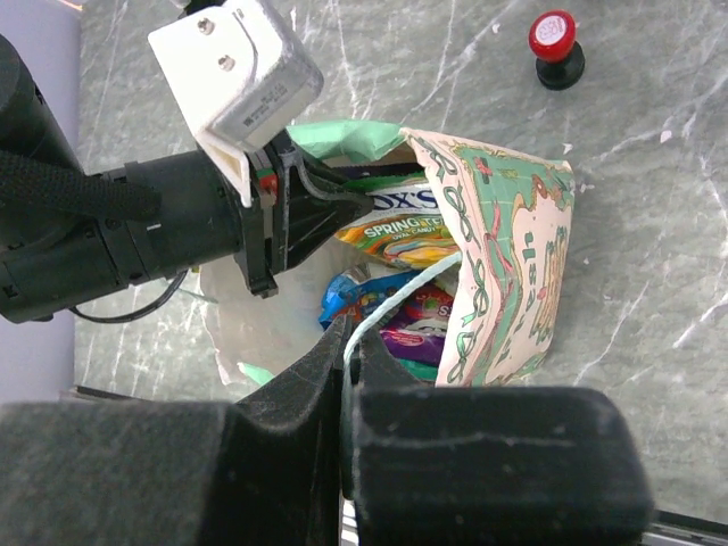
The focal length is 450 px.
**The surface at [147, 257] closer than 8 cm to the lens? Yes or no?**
no

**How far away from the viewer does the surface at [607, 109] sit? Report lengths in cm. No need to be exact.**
Looks like 40 cm.

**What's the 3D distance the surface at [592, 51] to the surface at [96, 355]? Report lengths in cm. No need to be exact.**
85 cm

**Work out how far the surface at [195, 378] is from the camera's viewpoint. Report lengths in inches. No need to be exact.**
26 in.

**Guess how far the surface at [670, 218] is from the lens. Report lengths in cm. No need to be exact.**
It's 38 cm away.

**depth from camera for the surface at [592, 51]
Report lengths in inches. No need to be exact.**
The camera is 16 in from the surface at [592, 51].

